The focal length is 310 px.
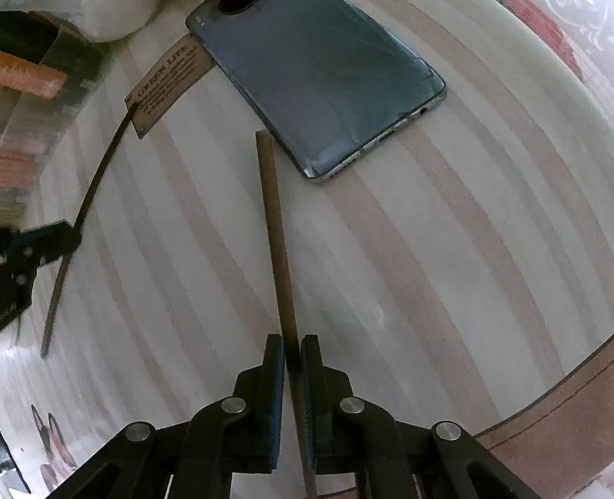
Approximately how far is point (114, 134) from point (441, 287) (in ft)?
0.978

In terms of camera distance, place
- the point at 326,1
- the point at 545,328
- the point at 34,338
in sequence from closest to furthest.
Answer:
1. the point at 545,328
2. the point at 326,1
3. the point at 34,338

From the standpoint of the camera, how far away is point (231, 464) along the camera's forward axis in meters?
0.059

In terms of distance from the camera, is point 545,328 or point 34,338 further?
point 34,338

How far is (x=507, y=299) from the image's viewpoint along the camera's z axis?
14.2 centimetres

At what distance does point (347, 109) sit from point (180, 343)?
19.3cm

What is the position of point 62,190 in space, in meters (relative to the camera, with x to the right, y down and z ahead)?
(-0.277, -0.072, 0.269)

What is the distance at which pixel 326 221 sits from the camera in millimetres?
175

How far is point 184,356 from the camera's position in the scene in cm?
20.4

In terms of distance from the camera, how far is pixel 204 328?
0.199 m

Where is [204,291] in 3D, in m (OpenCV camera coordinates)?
(-0.069, 0.028, 0.200)

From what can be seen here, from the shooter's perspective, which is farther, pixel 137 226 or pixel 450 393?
pixel 137 226

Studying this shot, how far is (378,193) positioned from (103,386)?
11.77 inches

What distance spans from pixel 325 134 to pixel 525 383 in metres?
0.187

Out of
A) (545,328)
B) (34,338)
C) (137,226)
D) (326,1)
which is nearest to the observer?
(545,328)

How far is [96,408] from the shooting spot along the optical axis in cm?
24.3

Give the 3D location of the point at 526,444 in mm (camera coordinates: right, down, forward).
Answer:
(138, 116, 126)

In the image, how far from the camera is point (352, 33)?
0.548 ft

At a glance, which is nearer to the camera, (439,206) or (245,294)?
(439,206)

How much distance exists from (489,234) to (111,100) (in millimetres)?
349

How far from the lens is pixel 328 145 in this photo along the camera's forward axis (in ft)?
0.559

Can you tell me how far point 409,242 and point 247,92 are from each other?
14.2 centimetres

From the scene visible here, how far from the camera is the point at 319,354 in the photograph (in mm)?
108
